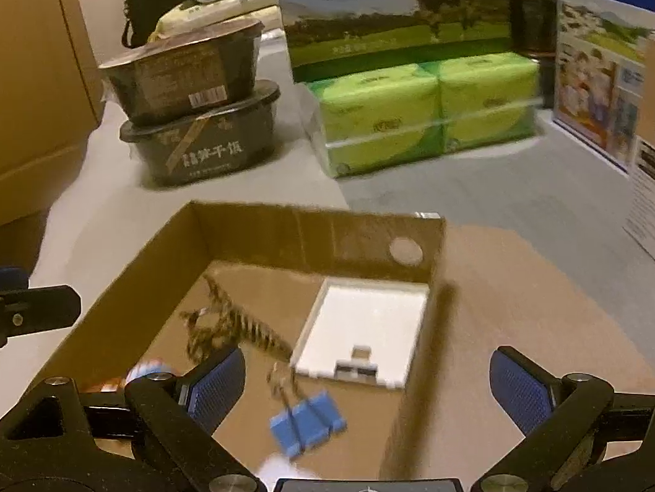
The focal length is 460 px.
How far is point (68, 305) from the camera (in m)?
0.16
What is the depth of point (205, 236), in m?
0.38
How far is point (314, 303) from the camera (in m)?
0.34
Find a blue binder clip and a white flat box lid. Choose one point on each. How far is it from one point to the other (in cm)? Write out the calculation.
Blue binder clip: pixel (307, 424), depth ≈ 24.8 cm
White flat box lid: pixel (363, 331), depth ≈ 31.3 cm
Offset in the image plane ≈ 5.3 cm
Depth offset = 31.3 − 24.8 = 6.5 cm
Distance = √(offset in the image plane² + depth offset²) = √(5.3² + 6.5²) = 8.4 cm
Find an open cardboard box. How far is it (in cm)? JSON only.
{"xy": [307, 235], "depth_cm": 34.8}
